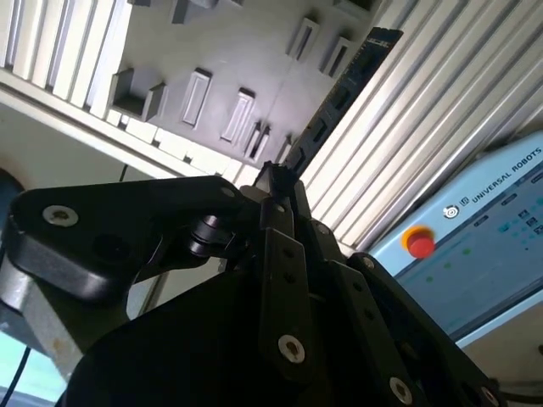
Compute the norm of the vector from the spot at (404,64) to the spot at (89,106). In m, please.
0.333 meters.

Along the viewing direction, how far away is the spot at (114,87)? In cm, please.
30.8 centimeters.

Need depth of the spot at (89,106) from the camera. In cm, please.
36.1 centimeters.

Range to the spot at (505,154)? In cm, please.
34.5 centimeters.

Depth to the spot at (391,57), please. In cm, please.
33.0 centimeters.

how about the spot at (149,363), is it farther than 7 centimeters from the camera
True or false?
False.

